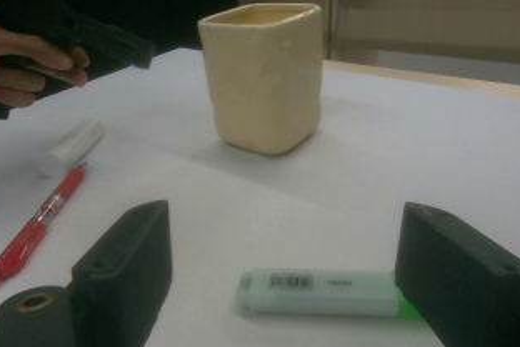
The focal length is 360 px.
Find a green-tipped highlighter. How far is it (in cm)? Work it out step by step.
Position in the image: (324, 292)
Edges: (327, 314), (328, 271)
Size in the image = √((328 - 327)² + (314 - 271)²) = 43 px
Real size ≈ 2.2 cm
Distance = focal length × real size / size in the image = 360 × 2.2 / 43 = 18.4 cm
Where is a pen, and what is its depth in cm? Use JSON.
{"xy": [35, 229], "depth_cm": 26.1}
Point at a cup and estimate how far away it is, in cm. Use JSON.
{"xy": [265, 75], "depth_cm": 26.9}
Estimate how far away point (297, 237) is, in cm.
24.2
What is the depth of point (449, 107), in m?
0.38
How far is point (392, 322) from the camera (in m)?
0.18
